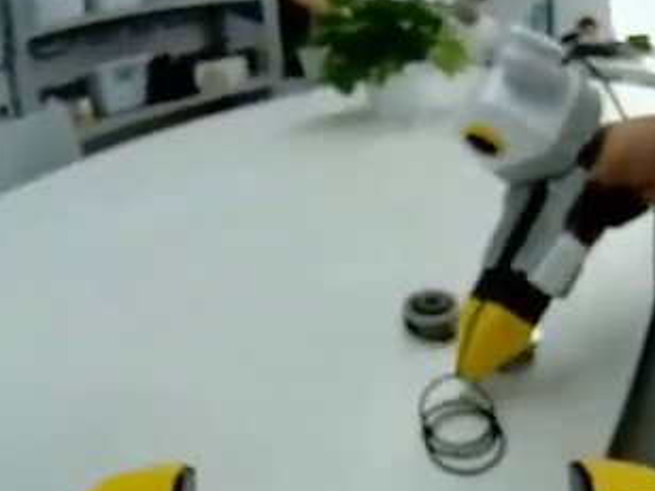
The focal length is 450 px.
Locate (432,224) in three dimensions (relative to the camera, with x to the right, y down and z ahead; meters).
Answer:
(0.112, -0.023, 0.472)

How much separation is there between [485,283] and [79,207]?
67.0 centimetres

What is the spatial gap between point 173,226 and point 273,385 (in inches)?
12.82

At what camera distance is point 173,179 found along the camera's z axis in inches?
28.91

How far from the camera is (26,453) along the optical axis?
235 millimetres

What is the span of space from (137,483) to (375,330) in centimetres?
24.6

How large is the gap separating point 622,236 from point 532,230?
0.260 m

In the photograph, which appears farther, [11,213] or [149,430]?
[11,213]

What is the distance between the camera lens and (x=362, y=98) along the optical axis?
1.241 m

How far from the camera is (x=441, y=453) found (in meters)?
0.221

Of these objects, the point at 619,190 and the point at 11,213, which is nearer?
the point at 619,190

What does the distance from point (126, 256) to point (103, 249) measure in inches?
1.94

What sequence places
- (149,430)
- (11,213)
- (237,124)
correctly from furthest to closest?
(237,124), (11,213), (149,430)

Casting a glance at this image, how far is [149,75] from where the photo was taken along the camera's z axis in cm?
223.4

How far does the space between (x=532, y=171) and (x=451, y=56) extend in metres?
0.740

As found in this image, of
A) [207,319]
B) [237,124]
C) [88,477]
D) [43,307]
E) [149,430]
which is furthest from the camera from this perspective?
[237,124]

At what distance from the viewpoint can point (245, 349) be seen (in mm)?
322

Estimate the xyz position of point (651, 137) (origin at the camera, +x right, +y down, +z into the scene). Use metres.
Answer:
(0.193, -0.068, 0.216)

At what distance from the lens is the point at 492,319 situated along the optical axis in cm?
22.8

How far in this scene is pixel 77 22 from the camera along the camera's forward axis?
1.657 metres

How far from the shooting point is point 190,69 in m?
2.330

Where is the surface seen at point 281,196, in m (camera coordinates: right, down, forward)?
(-0.061, -0.064, 0.593)

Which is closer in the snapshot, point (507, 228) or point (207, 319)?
point (507, 228)
